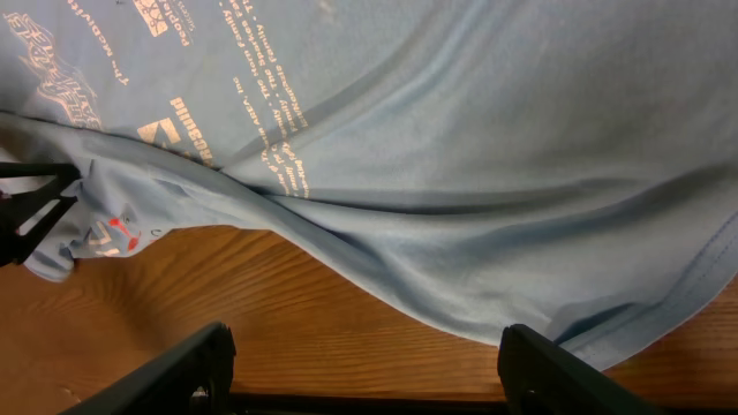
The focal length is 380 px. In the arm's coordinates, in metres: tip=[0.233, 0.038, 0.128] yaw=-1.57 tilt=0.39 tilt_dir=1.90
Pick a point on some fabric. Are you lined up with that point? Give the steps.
Fabric: at (480, 145)
Where the gripper would land: (460, 145)
Error right in the image ~ 0.010 m
Error up in the image ~ 0.001 m
Image right, in the arm's axes = (cos(yaw), sin(yaw)) = (cos(-1.57), sin(-1.57)) = (0.001, -1.000)
Image up, in the arm's axes = (-sin(yaw), cos(yaw)) = (1.000, 0.001)
Move = error right * image right + error up * image up = 0.010 * (0.001, -1.000) + 0.001 * (1.000, 0.001) = (0.001, -0.010) m
Goal = tip + move = (0.233, 0.038) + (0.001, -0.010) = (0.234, 0.028) m
Length of the move = sqrt(0.001**2 + (-0.010)**2) = 0.010 m
Lined up (within 0.02 m)? 0.010 < 0.02, so yes
